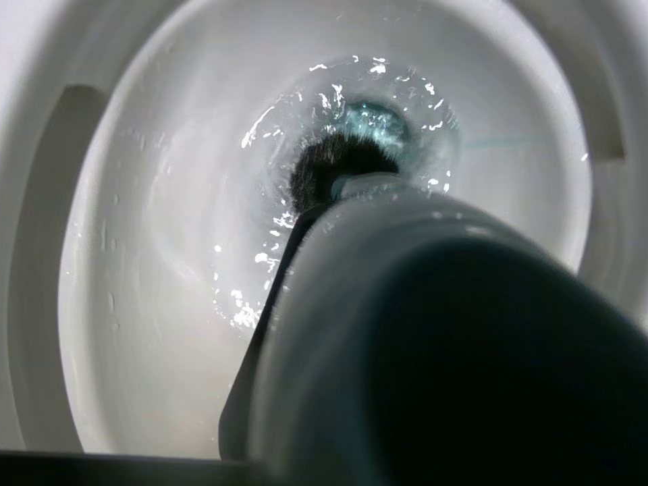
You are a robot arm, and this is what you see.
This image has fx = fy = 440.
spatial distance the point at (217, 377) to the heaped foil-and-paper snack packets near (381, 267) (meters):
no heaped foil-and-paper snack packets in view
bristles position in the image:
(320, 169)
the point at (57, 433) depth from viewpoint (meters):
0.25
the point at (559, 248) range from camera (meters):
0.25
